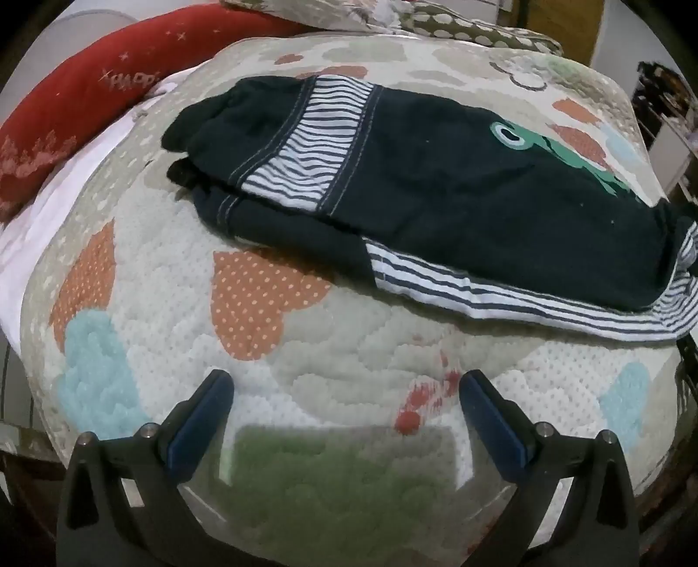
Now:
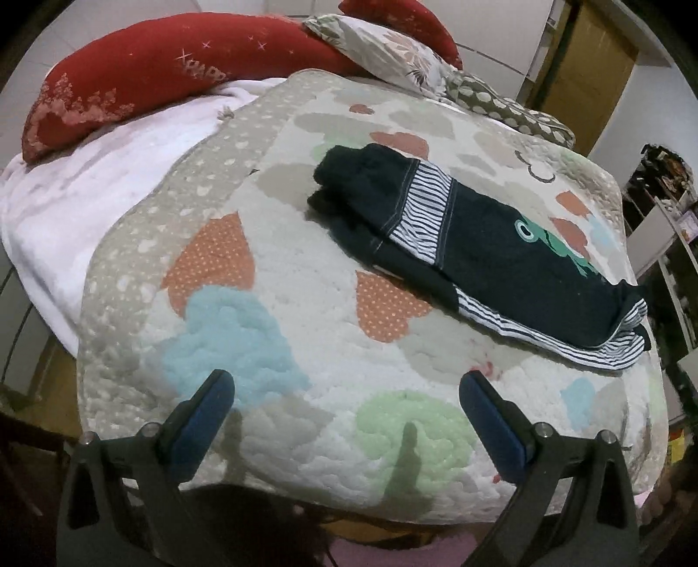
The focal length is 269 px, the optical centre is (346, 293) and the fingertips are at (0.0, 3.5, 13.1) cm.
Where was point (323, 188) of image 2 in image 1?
[184, 156]
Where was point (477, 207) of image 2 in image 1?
[420, 113]
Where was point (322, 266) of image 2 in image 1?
[177, 258]
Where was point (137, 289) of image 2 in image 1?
[38, 330]
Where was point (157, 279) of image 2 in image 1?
[47, 316]
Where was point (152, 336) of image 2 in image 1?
[50, 374]
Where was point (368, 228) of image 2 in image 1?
[219, 185]
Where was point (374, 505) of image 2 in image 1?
out of view
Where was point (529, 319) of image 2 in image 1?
[537, 274]
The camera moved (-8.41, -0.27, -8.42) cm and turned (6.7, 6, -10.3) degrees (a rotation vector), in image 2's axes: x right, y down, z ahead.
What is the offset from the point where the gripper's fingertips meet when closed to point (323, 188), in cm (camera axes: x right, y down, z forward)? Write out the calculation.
Match in image 1: (184, 156)
Lens distortion: too large to triangulate
Depth by eye ≈ 21.4 cm
Right of the camera ≈ -2.0 cm
Down from the camera ≈ -8.9 cm
From the fingertips = (right, down, depth) - fingertips = (-2.0, -8.9, 21.4) - (0.0, 3.5, 13.1) = (-2.0, -12.4, 8.3) cm
Would closing now pinch that exact spot? no
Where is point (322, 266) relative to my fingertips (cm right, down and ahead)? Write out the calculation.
Match in image 1: (177, 258)
Lens distortion: too large to triangulate
Depth by eye ≈ 20.3 cm
Right of the camera = (x - centre x) · depth / focal length = (322 - 346) · 20.3 / 269 = -1.8 cm
Down from the camera = (y - centre y) · depth / focal length = (266 - 293) · 20.3 / 269 = -2.0 cm
From the fingertips = (right, down, depth) - fingertips = (-1.8, -2.0, 20.3) - (0.0, 3.5, 13.1) = (-1.8, -5.5, 7.2) cm
Would closing now pinch that exact spot? no
